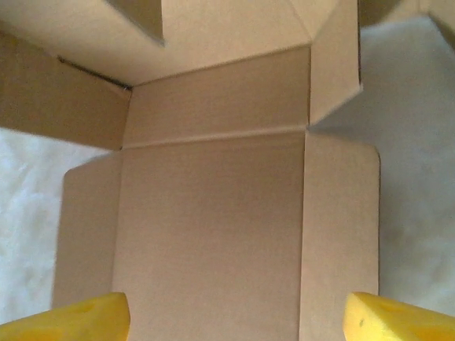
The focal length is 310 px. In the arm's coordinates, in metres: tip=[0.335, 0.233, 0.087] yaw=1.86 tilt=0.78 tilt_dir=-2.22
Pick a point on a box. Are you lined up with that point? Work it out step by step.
Box: at (230, 218)
Spot straight below the gripper: (311, 280)
Offset right in the picture ≈ -0.047 m
Offset up in the picture ≈ 0.034 m
Picture right, in the arm's axes = (cos(yaw), sin(yaw)) = (cos(1.86), sin(1.86)) = (-0.285, 0.958)
Picture up, in the arm's axes = (-sin(yaw), cos(yaw)) = (-0.958, -0.285)
Move = offset right × picture right + offset up × picture up = -0.047 × (-0.285, 0.958) + 0.034 × (-0.958, -0.285) = (-0.019, -0.055) m
Target = tip + move = (0.335, 0.233) + (-0.019, -0.055) = (0.316, 0.178) m
Distance to move = √((-0.019)² + (-0.055)²) = 0.058 m
Lined up (within 0.02 m)? 0.058 ≥ 0.02, so no
